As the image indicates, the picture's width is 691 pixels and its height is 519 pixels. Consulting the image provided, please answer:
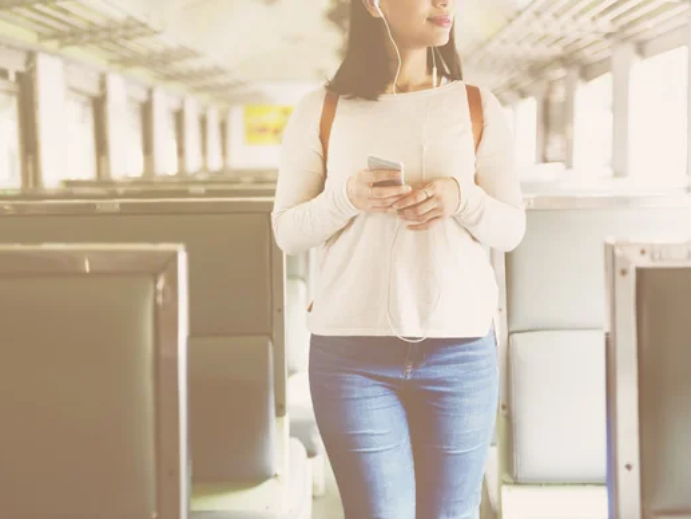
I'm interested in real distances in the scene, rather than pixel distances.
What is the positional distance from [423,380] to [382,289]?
0.61 feet

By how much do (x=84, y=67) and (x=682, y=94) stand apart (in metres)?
8.65

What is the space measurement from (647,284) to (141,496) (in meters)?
0.79

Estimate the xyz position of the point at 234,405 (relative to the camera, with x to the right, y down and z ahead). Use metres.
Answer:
(-0.35, 0.46, 2.59)

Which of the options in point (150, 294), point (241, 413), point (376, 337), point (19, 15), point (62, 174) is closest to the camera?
point (150, 294)

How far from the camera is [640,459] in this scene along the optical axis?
4.01 feet

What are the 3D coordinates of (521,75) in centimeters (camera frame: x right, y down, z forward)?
(335, -349, 1574)

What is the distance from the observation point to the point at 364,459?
1.54 meters

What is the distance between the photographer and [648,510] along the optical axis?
1232mm

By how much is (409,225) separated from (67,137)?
10.8m

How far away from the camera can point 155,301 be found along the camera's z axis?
1.17 meters

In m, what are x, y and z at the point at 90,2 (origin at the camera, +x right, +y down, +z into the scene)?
(-2.95, -2.98, 9.50)

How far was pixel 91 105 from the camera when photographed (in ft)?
43.8

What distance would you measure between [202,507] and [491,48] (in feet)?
39.9

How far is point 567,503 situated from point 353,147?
151 centimetres

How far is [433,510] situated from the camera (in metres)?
1.60

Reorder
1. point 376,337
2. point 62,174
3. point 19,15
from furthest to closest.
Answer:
point 62,174
point 19,15
point 376,337

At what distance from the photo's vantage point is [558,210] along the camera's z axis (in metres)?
2.66

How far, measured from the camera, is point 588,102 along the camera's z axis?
12.6 m

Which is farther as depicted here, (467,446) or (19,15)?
(19,15)

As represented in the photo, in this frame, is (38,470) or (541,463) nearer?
(38,470)

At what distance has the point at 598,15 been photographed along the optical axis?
30.0 ft

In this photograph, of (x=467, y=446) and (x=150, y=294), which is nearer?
(x=150, y=294)
